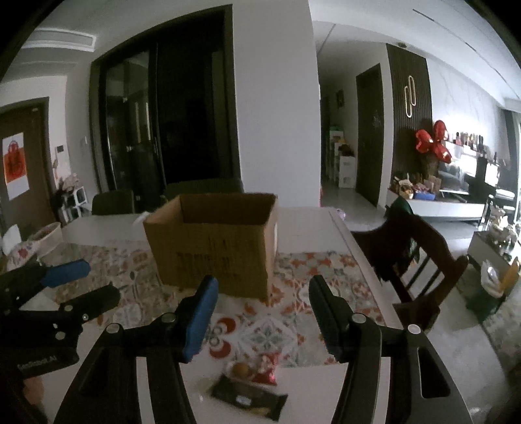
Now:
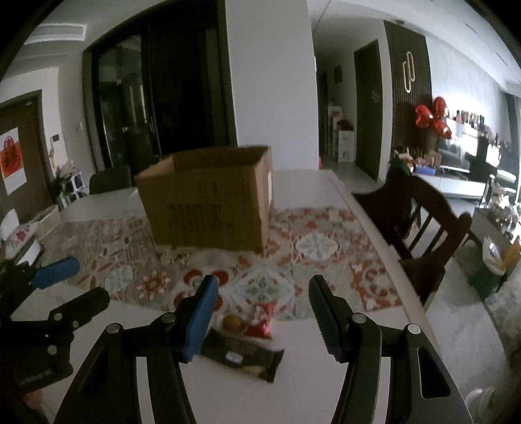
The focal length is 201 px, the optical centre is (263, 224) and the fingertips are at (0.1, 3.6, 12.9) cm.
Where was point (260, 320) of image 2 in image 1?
[266, 369]
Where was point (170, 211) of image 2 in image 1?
[178, 257]
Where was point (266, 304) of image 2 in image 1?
[272, 355]
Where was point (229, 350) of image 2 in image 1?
[238, 394]
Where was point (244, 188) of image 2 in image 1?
[252, 246]
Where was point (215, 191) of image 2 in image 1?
[224, 246]
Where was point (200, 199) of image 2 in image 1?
[208, 251]
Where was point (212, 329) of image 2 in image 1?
[223, 375]
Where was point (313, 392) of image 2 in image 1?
out of view
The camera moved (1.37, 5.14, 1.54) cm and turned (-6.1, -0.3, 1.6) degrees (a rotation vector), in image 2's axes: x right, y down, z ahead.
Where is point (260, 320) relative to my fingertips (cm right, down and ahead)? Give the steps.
In image 1: (266, 369)
Lens distortion: too large to triangulate
Depth ≈ 21.0 cm
Right of the camera ≈ -0.4 cm
Down from the camera ≈ 10.9 cm
From the fingertips = (right, down, depth) − fingertips = (-0.4, 10.9, 21.0) − (0.1, 3.6, 12.9) = (-0.5, 7.3, 8.1) cm
Would closing now pinch that exact spot? no
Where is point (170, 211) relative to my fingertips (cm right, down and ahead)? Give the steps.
In image 1: (178, 257)
Lens distortion: too large to triangulate
Depth ≈ 32.7 cm
Right of the camera ≈ -16.4 cm
Down from the camera ≈ -2.4 cm
From the fingertips = (right, down, depth) − fingertips = (-16.4, -2.4, 32.7) − (0.1, 3.6, 12.9) = (-16.5, -6.0, 19.8) cm
Would closing now pinch that exact spot? no
